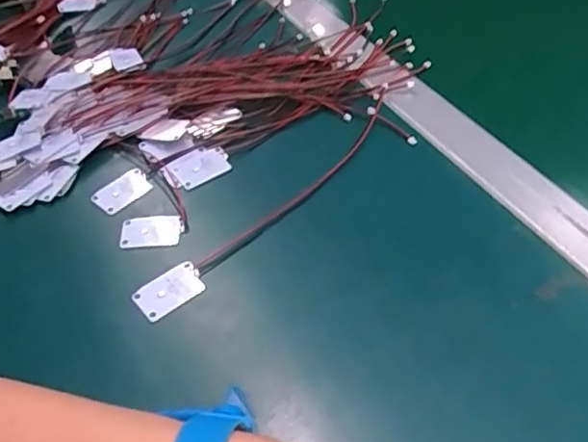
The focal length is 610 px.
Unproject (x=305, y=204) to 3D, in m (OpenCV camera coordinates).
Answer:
(0.007, -0.011, 0.394)

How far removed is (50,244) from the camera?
376mm

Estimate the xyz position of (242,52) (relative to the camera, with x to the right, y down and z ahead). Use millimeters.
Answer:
(-44, -145, 521)

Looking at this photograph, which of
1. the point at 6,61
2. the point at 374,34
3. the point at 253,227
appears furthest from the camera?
the point at 374,34

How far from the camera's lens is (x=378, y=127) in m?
0.443

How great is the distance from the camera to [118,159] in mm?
433

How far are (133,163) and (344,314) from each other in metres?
0.189

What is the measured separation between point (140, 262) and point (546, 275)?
23.4 centimetres

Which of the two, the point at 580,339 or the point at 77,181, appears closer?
the point at 580,339

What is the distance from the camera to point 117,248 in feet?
1.214

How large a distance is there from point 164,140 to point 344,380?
0.722 ft

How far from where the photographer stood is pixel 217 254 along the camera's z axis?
0.366 meters

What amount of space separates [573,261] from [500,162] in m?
0.090

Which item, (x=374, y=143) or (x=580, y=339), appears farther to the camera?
(x=374, y=143)

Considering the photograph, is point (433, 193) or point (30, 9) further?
point (30, 9)

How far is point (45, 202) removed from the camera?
1.304 ft

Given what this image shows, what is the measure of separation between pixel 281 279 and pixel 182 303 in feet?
0.190

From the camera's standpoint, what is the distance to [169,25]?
55.3cm

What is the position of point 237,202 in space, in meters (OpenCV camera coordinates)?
(-0.037, -0.012, 0.398)

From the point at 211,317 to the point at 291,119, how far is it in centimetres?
17.9

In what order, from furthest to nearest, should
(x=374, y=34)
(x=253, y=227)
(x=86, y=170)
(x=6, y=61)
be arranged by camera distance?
(x=374, y=34)
(x=6, y=61)
(x=86, y=170)
(x=253, y=227)

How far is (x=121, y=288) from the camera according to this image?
350 mm

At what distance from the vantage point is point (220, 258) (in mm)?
365
